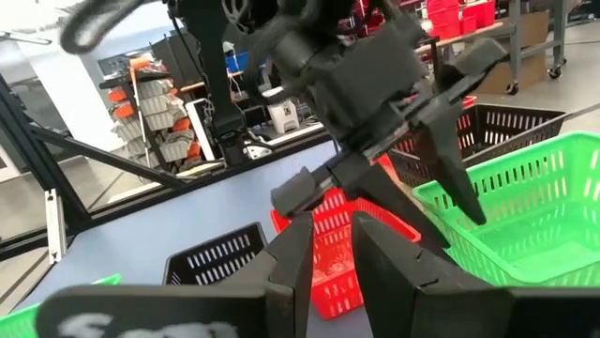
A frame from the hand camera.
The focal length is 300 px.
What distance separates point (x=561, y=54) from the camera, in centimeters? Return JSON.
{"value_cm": 298.4}
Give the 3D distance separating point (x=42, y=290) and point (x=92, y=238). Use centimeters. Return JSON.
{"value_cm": 13.7}
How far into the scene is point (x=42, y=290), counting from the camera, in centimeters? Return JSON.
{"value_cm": 45.0}
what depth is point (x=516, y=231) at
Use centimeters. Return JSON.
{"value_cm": 25.7}
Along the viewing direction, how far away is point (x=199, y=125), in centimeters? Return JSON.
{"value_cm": 220.3}
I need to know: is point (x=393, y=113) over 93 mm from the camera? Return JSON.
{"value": true}
